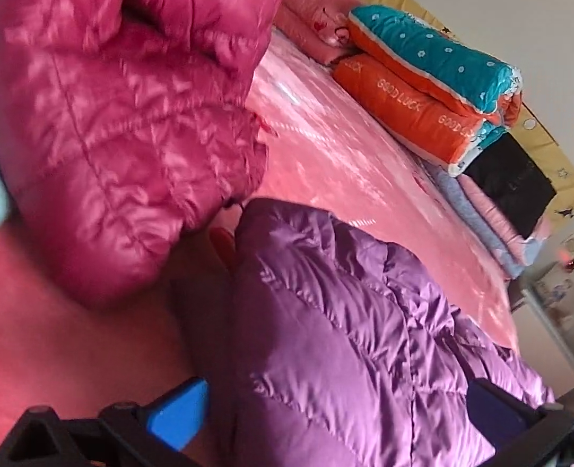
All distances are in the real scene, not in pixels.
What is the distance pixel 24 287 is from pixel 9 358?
3.7cm

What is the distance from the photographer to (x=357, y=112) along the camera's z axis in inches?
46.45

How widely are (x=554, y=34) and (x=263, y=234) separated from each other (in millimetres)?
1902

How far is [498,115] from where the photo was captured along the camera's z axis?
48.54 inches

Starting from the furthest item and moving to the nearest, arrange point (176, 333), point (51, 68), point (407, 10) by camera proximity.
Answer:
point (407, 10), point (176, 333), point (51, 68)

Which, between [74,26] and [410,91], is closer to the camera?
[74,26]

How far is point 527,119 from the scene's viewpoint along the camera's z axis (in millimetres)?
1467

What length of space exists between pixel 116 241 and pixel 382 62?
1316mm

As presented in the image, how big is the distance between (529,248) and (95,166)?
4.838 ft

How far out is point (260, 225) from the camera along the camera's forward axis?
0.728 feet

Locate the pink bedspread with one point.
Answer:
(342, 166)

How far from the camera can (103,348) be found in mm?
164

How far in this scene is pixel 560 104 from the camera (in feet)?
4.631

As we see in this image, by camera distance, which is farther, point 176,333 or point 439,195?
point 439,195

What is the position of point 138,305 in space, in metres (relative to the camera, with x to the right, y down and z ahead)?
(-0.079, 0.035, 0.197)

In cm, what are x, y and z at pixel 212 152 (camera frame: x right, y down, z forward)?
(-4.8, -5.2, 24.5)

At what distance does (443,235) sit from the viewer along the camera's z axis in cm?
89.4

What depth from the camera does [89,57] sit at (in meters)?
0.152
